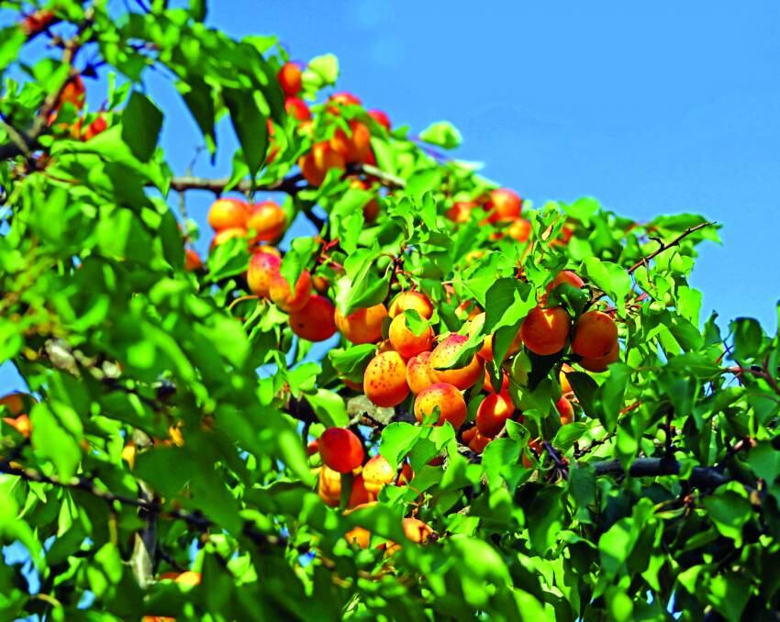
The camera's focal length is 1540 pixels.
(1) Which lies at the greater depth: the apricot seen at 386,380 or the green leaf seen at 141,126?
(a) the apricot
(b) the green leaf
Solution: a
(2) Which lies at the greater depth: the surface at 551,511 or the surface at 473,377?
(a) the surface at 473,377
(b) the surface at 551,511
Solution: a
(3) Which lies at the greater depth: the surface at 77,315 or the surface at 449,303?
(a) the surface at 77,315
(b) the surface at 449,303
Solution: b
